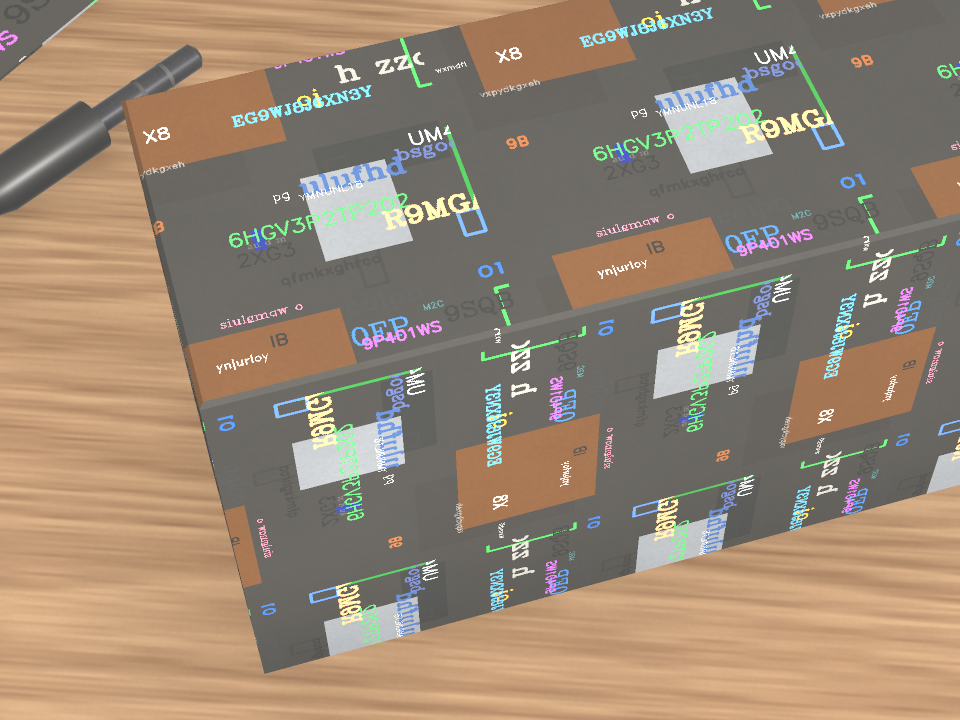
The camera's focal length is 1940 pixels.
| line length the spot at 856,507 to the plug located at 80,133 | 18.7 centimeters |
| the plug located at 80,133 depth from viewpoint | 42.9 centimeters |
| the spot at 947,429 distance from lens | 36.5 centimeters |
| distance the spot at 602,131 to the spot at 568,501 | 6.8 centimeters |
